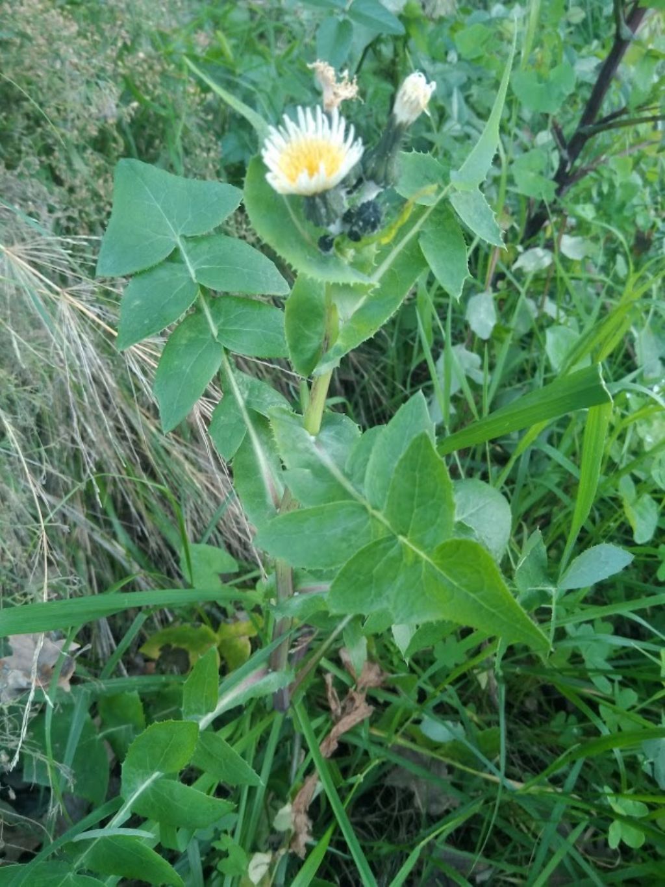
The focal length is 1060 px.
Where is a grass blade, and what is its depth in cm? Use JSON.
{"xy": [534, 408], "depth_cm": 28.7}
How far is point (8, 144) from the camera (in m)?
0.406
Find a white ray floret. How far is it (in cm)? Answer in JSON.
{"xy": [310, 152], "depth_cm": 24.4}
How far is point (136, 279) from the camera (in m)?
0.318
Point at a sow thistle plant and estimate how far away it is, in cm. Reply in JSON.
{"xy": [328, 312], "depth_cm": 27.7}
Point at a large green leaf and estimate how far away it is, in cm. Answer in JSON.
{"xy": [407, 534], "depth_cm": 24.6}
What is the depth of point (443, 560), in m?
0.238
